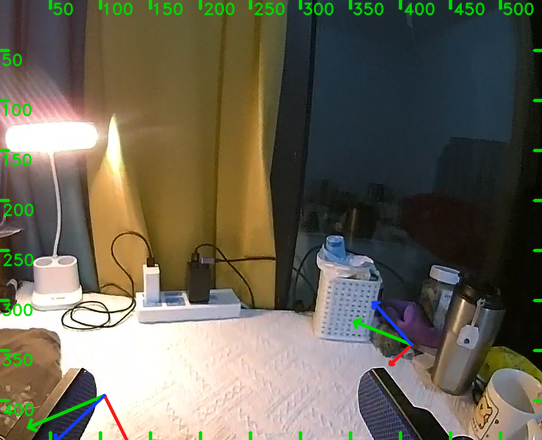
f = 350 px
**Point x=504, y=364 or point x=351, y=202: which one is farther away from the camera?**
It would be point x=351, y=202.

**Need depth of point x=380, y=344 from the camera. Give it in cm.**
54.5 cm, roughly.

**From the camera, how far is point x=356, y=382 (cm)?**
That's 46.1 cm.

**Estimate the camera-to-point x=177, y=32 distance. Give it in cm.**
Depth: 50.6 cm.

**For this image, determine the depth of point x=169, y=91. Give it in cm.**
53.4 cm.

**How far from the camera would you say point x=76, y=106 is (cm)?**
Looks like 51.3 cm.

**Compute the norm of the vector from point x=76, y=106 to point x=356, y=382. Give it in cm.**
Around 62.8 cm.

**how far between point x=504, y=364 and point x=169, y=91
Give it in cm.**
I get 69.7 cm.

